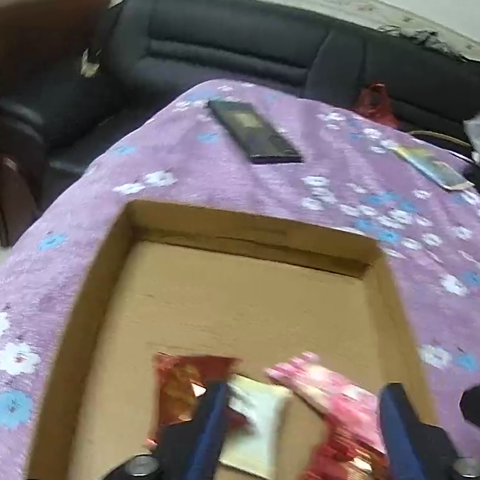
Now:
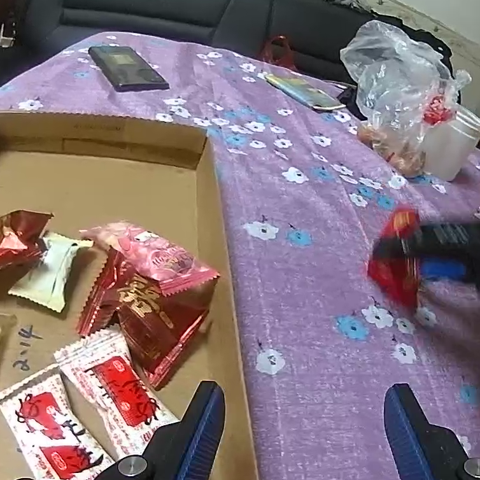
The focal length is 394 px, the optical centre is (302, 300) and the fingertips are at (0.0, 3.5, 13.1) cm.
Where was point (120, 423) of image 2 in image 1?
out of view
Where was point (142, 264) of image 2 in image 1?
[365, 433]
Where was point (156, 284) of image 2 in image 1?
[381, 456]
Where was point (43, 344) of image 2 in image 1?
out of view
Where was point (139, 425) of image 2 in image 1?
out of view
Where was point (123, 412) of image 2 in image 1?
out of view
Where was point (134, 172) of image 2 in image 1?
[299, 283]
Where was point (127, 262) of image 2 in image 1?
[346, 429]
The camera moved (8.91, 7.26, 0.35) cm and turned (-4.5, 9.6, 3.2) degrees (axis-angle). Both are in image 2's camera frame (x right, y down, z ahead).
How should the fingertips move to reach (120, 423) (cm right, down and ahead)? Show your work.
In image 1: out of view, so can't triangulate
Estimated depth ≈ 15.7 cm
Right of the camera ≈ -8.2 cm
Down from the camera ≈ 5.5 cm
Offset = (right, down, depth) - fingertips = (-8.2, 5.5, 15.7) - (0.0, 3.5, 13.1) = (-8.2, 2.0, 2.6) cm
If I closed now, would that point be between the fingertips? no
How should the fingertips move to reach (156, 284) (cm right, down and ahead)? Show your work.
In image 1: (381, 456)
Lens distortion: too large to triangulate
Estimated depth ≈ 19.4 cm
Right of the camera ≈ -7.6 cm
Down from the camera ≈ -0.8 cm
Offset = (right, down, depth) - fingertips = (-7.6, -0.8, 19.4) - (0.0, 3.5, 13.1) = (-7.6, -4.3, 6.3) cm
If I closed now, would that point be between the fingertips? no
